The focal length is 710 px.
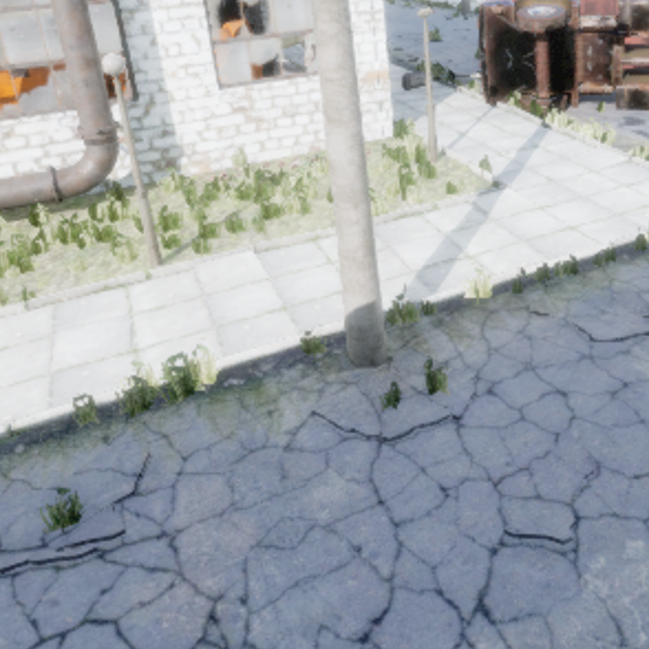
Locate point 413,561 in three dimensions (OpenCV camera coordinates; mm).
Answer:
(828, 1972, 6586)

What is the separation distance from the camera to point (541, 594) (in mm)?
6067

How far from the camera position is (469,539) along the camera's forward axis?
6.65 meters

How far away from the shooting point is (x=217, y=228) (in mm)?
13405

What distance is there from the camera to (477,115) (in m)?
17.9

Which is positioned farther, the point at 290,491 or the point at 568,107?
the point at 568,107

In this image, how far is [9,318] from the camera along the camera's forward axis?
450 inches

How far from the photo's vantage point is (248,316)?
10.5 m

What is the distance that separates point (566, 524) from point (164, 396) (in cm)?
475

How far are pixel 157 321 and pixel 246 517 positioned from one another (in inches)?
166

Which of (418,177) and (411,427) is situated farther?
(418,177)

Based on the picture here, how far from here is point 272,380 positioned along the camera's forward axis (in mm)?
9144

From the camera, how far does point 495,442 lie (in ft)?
24.9

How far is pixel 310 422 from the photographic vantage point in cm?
837

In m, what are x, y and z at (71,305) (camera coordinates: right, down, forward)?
(-3.64, -0.41, 11.55)

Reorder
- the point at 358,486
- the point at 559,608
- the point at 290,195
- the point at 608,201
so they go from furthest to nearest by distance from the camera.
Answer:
the point at 290,195, the point at 608,201, the point at 358,486, the point at 559,608

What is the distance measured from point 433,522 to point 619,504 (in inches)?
67.8

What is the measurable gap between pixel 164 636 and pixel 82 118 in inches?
404

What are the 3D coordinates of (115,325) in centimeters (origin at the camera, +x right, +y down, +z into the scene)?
(-280, -10, 1076)

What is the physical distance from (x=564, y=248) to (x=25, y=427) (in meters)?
7.66

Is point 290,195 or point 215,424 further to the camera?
point 290,195

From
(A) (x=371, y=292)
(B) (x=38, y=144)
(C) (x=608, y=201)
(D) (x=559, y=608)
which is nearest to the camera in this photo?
(D) (x=559, y=608)

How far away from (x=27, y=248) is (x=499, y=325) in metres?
8.34
